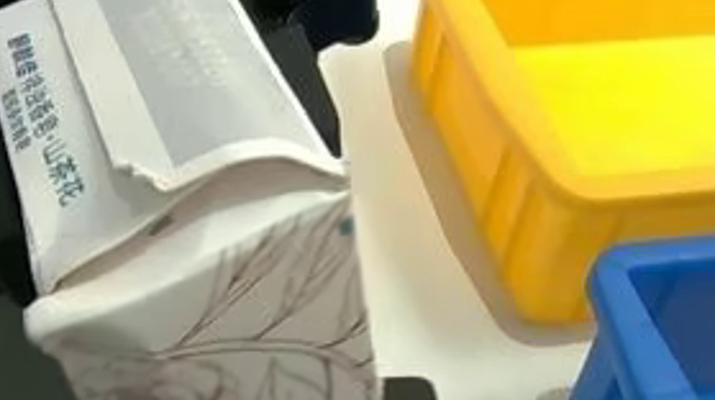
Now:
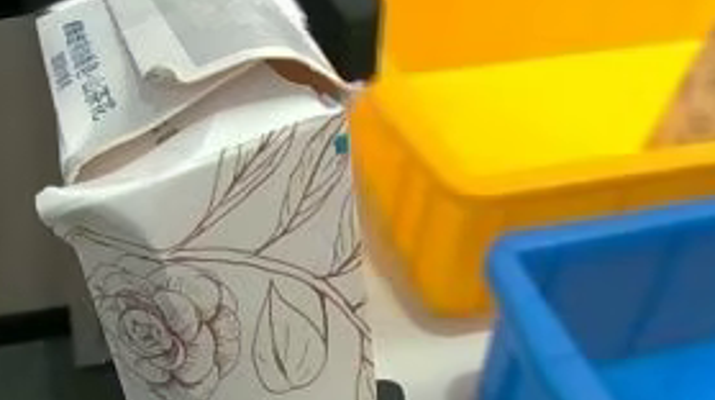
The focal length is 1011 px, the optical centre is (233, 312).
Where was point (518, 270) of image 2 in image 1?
[627, 288]
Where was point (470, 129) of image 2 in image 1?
[577, 114]
